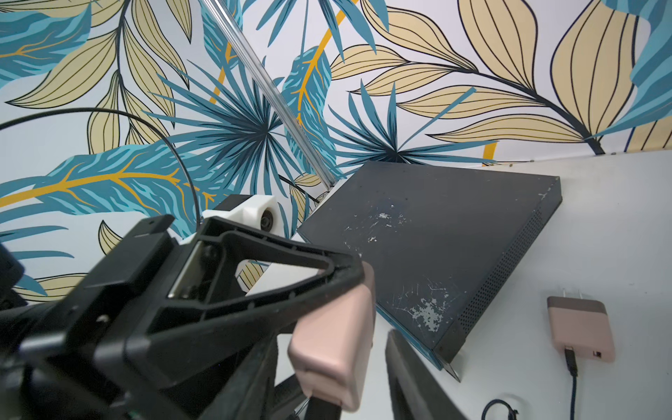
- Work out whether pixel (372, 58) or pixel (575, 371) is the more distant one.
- Pixel (372, 58) is the more distant one.
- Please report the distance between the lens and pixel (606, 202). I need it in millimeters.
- The camera is 311 millimetres from pixel (606, 202).
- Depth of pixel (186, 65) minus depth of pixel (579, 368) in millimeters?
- About 378 millimetres.
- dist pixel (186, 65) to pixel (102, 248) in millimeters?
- About 446 millimetres.
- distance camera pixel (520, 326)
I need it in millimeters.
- I'd say 267 millimetres.
